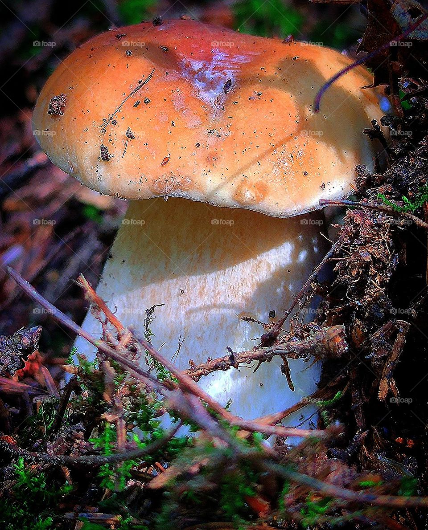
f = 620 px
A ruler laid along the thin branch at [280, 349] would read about 4.3 centimetres.
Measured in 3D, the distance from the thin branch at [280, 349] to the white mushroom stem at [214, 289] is 4.2 centimetres.
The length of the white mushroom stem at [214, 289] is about 7.9 centimetres.
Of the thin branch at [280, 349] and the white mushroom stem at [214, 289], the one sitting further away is the white mushroom stem.
